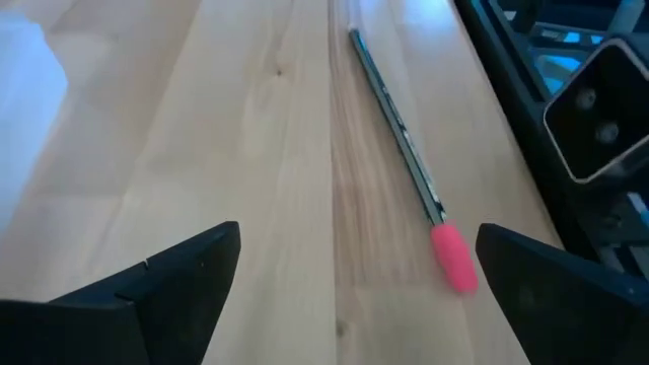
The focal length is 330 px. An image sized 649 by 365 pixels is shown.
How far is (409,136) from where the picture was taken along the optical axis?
162 millimetres

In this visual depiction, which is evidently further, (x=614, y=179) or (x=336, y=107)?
(x=336, y=107)

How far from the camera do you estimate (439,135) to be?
170mm

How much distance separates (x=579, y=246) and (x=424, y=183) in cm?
6.8

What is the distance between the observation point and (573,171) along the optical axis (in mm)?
135

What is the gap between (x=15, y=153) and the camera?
0.16 meters

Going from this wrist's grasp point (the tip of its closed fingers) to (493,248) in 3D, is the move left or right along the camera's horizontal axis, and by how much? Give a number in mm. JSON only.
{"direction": "right", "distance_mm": 40}

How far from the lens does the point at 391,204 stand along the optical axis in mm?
146

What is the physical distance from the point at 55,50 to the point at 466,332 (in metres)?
0.28

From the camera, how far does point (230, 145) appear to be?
16.5 centimetres

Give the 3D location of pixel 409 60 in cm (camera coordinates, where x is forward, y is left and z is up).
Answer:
(20.7, -5.2, 7.9)

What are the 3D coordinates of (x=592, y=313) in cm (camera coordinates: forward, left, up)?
(6.5, -5.4, -2.6)

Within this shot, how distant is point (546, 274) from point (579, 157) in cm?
8.2

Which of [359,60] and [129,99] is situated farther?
[359,60]

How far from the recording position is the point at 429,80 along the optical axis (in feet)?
0.64

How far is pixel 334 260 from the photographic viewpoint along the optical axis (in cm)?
13.1

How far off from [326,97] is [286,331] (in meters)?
0.12

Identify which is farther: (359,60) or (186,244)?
(359,60)

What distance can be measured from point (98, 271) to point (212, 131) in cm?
8.1

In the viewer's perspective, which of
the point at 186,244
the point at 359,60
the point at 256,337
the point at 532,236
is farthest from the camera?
the point at 359,60

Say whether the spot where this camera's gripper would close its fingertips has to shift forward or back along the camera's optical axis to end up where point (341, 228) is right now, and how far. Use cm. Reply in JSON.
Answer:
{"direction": "forward", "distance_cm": 2.9}

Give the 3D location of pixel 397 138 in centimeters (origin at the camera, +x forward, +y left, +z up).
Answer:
(16.1, -3.4, 2.3)

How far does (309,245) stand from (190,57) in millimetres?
150

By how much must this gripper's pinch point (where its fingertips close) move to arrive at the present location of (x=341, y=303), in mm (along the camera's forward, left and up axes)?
(12, 5, -25)

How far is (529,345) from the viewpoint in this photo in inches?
3.28

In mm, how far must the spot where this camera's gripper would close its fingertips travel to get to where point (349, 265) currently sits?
24

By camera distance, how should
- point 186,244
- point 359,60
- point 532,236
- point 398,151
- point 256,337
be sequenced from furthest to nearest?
point 359,60 > point 398,151 > point 532,236 > point 256,337 > point 186,244
